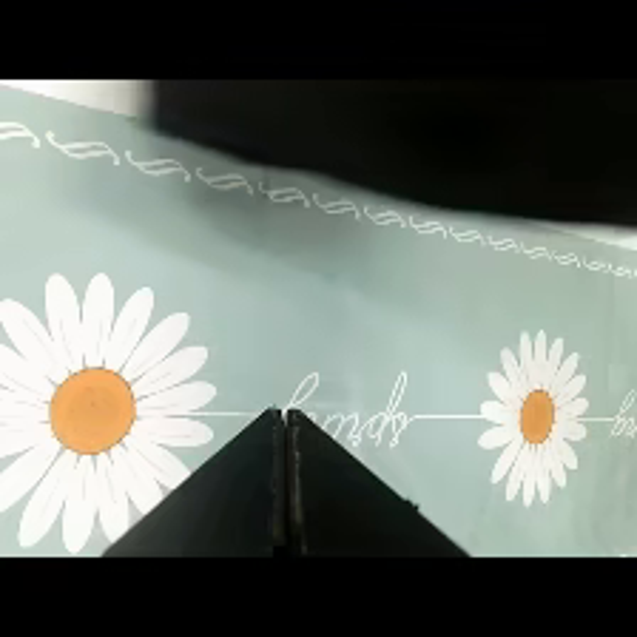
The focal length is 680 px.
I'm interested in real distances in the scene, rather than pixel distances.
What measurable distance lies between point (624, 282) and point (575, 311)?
0.222 ft

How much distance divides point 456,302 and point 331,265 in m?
0.100

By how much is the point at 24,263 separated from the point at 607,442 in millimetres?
442

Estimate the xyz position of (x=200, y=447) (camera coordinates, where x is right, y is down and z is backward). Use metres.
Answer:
(-0.047, 0.058, -0.333)

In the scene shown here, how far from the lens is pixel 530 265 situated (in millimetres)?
473

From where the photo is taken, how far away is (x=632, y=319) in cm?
54.5

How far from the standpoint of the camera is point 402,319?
40.7 centimetres

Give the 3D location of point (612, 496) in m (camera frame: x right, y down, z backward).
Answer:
(0.245, 0.130, -0.531)

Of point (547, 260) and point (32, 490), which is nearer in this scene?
point (32, 490)

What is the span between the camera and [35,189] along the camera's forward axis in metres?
0.289

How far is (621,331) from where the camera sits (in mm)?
536

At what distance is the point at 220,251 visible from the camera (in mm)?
339

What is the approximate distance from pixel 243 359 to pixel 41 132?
0.459 ft

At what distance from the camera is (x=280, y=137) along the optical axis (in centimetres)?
35.7

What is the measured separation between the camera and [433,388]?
16.58 inches

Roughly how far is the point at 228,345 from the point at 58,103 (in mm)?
134

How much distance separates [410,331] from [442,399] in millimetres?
50

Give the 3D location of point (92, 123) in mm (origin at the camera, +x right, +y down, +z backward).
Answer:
(-91, -91, -303)

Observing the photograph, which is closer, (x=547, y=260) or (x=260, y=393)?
(x=260, y=393)

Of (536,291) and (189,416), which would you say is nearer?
(189,416)

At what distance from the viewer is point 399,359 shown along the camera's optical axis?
405mm
